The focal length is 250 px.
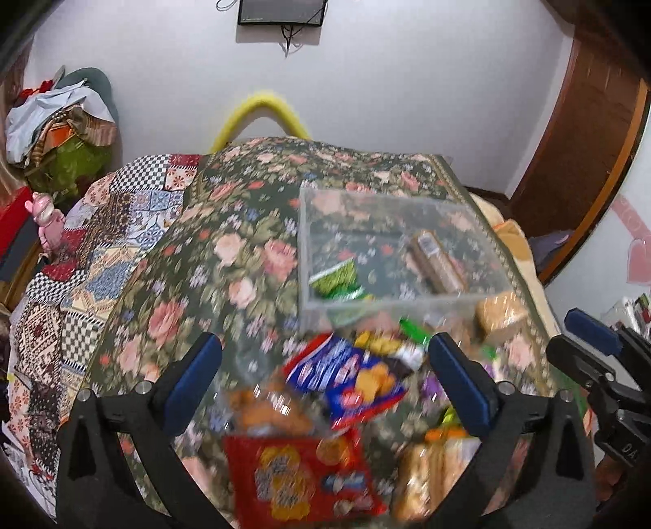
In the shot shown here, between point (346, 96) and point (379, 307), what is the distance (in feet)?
4.324

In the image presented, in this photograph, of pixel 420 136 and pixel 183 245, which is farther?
pixel 420 136

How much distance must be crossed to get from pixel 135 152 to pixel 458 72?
200.2cm

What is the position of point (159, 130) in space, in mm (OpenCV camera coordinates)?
(-932, -742, 1025)

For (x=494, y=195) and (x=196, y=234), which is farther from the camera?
(x=494, y=195)

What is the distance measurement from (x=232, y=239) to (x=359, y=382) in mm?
240

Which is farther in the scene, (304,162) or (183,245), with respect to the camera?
(304,162)

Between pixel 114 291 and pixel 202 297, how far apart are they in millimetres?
338

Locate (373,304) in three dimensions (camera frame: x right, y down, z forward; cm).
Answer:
(4.0, 3.5, 21.0)

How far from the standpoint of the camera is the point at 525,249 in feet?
1.330

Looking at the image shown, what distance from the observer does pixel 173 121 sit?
1016 mm

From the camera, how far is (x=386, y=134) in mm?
1352

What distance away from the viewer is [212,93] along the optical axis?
96.9 cm

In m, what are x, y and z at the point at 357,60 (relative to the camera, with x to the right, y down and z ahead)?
(0.159, -1.048, 0.973)

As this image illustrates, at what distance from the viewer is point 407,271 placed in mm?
329

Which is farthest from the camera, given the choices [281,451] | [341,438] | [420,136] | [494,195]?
[494,195]

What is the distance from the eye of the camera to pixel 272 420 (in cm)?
16.8

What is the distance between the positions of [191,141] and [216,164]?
32.74 inches

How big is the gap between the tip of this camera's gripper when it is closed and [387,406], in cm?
11.3

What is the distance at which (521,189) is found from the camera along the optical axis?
5.413ft

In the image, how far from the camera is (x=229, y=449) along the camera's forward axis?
145 millimetres

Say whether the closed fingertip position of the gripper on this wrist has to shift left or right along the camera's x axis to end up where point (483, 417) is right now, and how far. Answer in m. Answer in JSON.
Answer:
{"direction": "right", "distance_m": 0.048}

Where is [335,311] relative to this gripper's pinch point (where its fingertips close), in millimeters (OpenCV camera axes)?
(8, 6, 80)

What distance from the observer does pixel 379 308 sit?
0.709 ft

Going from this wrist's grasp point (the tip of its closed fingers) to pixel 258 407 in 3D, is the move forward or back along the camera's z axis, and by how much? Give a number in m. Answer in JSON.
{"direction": "forward", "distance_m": 0.043}

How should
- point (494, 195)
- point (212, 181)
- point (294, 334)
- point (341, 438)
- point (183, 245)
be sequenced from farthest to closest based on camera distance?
point (494, 195) → point (212, 181) → point (183, 245) → point (294, 334) → point (341, 438)

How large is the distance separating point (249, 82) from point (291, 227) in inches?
44.04
